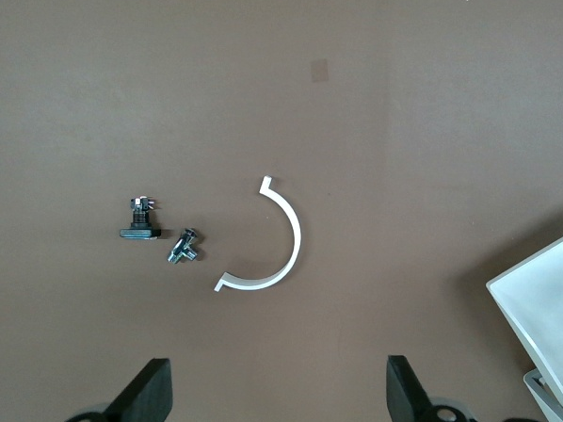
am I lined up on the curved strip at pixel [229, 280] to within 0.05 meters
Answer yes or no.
No.
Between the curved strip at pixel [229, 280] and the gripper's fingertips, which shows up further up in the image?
The curved strip at pixel [229, 280].
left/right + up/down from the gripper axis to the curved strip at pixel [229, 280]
4.3 inches to the left, 2.2 inches down.
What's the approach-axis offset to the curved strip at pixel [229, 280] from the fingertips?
15.9 inches.
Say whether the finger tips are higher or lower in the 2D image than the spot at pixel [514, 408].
Higher.
